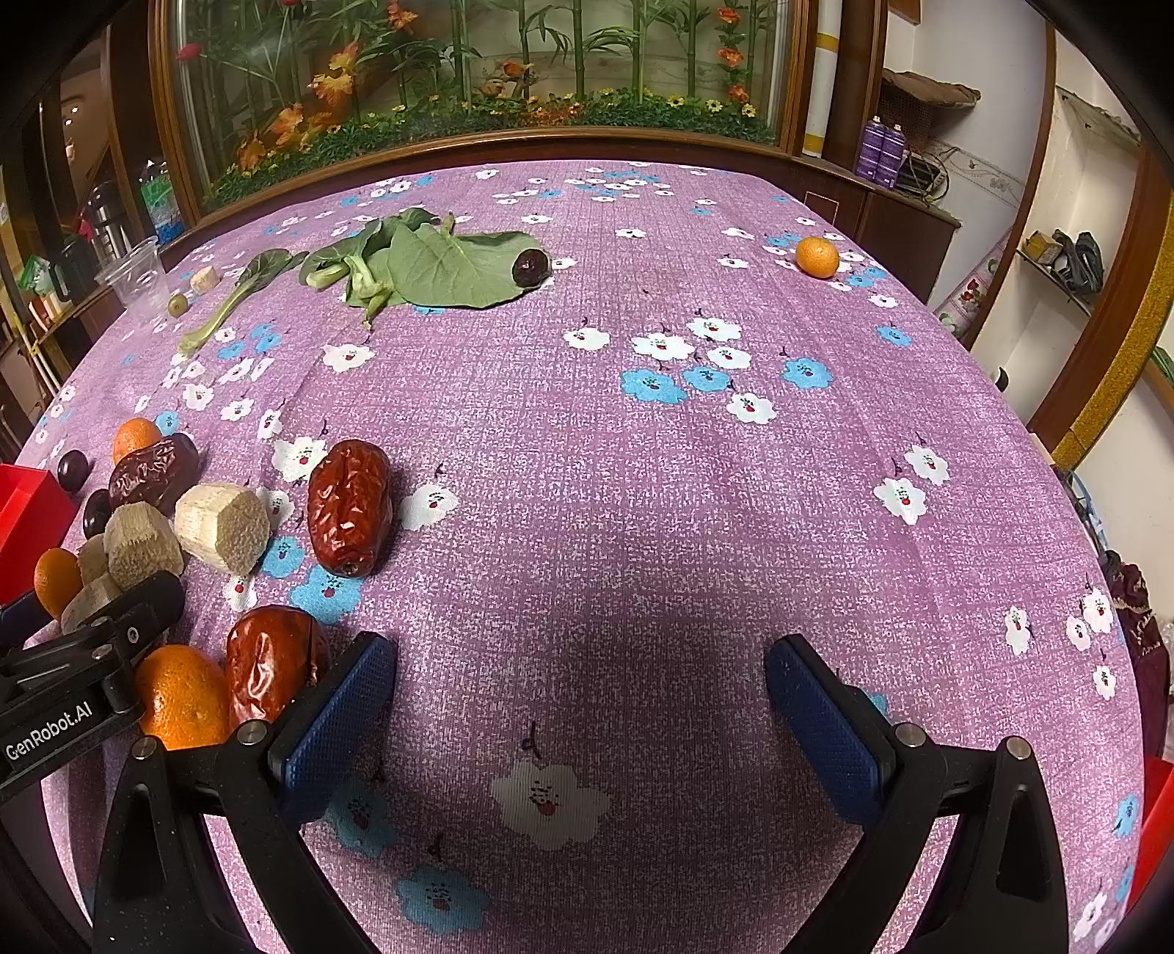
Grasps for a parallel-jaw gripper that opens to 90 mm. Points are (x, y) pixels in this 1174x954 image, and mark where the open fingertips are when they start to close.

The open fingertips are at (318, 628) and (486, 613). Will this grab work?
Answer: No

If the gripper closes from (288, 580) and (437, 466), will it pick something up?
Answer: Yes

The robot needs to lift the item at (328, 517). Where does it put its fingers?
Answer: [[295, 534], [432, 504]]

